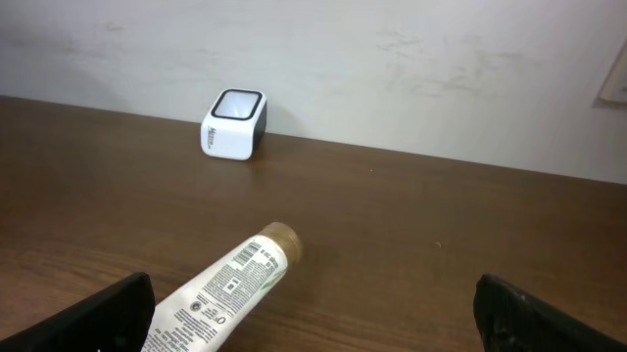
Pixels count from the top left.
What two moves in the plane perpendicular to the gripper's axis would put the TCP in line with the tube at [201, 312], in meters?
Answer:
0.083 m to the left; 0.123 m down.
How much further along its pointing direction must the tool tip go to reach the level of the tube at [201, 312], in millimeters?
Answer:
102 mm.
